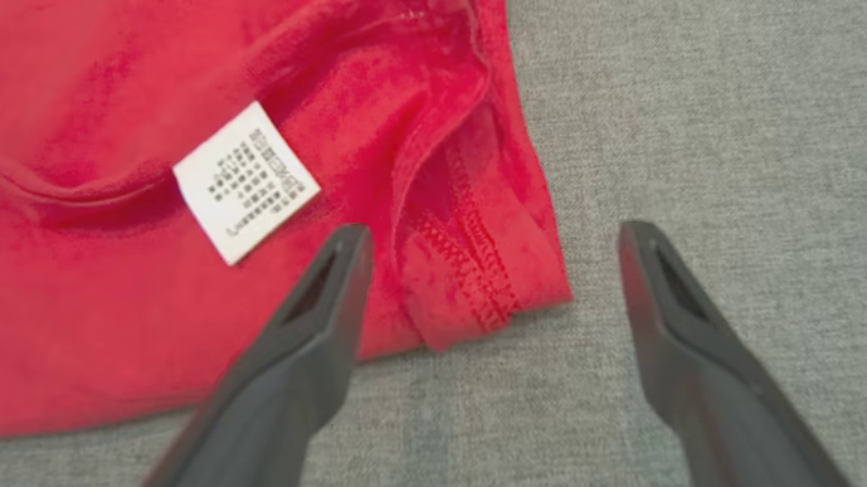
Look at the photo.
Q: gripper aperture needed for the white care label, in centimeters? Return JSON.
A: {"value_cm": 2.7}
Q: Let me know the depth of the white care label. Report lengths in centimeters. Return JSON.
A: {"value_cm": 14.1}
